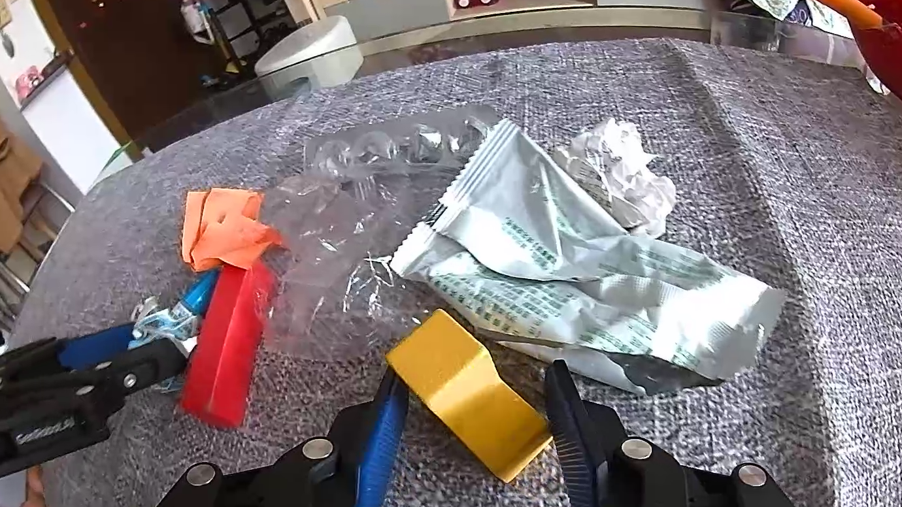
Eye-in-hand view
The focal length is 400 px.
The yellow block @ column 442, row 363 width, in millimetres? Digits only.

18

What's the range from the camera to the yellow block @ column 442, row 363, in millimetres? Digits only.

97

